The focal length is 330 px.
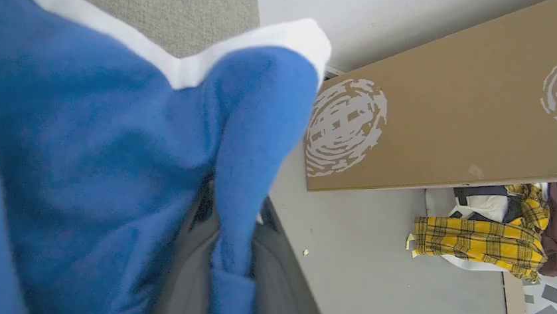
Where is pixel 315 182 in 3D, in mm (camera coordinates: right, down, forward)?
(78, 57, 754)

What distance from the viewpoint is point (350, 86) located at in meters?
0.71

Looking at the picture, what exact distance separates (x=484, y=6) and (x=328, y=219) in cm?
50.1

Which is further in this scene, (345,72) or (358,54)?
(345,72)

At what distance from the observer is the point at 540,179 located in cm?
50.8

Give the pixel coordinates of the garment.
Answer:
(9,165)

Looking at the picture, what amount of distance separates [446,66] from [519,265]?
1.955 ft

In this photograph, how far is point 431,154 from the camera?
60.0 centimetres

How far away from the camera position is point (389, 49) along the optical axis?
0.70 metres

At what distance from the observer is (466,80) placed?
1.852 ft

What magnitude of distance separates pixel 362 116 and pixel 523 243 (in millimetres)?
559

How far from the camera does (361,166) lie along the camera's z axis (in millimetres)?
685

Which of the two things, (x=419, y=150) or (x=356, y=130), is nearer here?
(x=419, y=150)

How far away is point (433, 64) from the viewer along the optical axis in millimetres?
600

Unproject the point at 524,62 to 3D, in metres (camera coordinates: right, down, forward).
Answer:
(0.358, -0.139, 0.515)

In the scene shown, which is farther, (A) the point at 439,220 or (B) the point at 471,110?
(A) the point at 439,220

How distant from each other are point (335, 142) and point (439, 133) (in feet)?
0.66

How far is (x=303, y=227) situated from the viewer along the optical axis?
73.1cm
